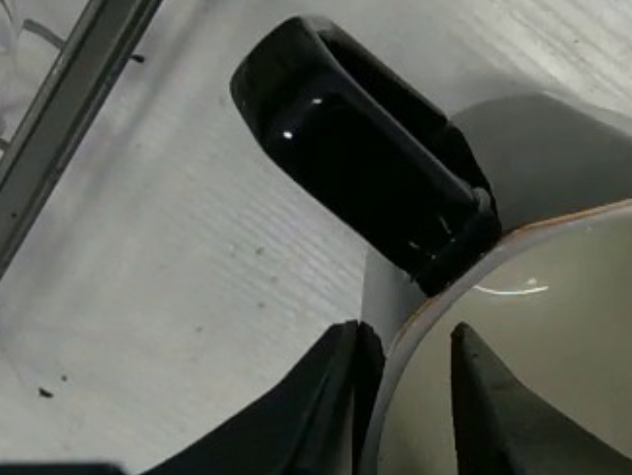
Tell me the distance from the viewpoint to the spot at pixel (x=306, y=365). (in centimeters) Tell me briefly. Maybe 11.3 centimeters.
What's the camera's distance to the spot at pixel (x=580, y=314) (centimeters)? Tell me briefly. I'd estimate 17.6 centimeters.
Give me the depth of the spot at pixel (x=146, y=427). (in centimeters) Tell me briefly. I'd estimate 24.6 centimeters.
What's the z-distance of the spot at pixel (x=162, y=345) from the camera (centimeters)? Tell me briefly. It's roughly 23.7 centimeters from the lens.
What distance is the spot at pixel (x=440, y=2) from the camera at (centimeters)? Tell me briefly. 19.6 centimeters or so.
